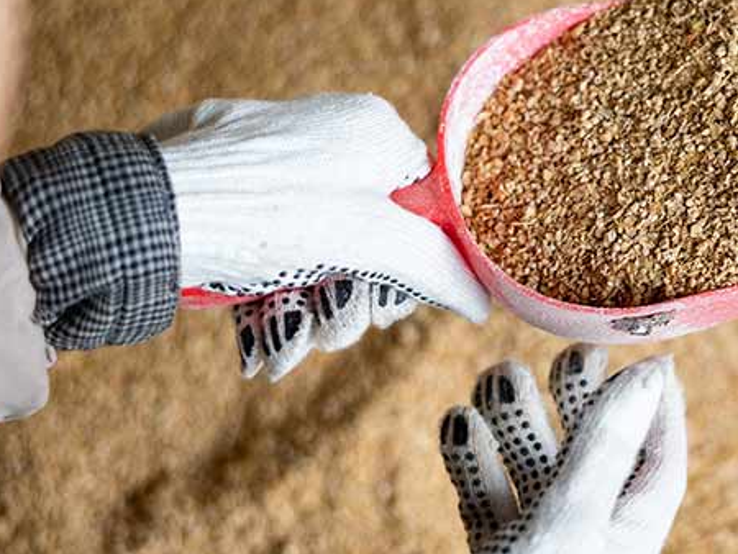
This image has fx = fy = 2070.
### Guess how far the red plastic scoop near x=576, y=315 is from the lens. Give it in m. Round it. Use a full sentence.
From where the picture was taken, the red plastic scoop near x=576, y=315 is about 0.88 m away.

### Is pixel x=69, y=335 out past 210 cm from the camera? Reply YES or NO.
NO

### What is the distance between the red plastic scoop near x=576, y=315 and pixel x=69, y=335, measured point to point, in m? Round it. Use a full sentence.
Between the red plastic scoop near x=576, y=315 and pixel x=69, y=335, the distance is 0.21 m.

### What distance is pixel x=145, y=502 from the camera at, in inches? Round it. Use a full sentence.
The distance between the lens and pixel x=145, y=502 is 44 in.

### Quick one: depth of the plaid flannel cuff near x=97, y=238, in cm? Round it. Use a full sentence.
The depth of the plaid flannel cuff near x=97, y=238 is 84 cm.

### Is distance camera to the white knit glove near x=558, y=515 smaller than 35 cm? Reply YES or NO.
NO

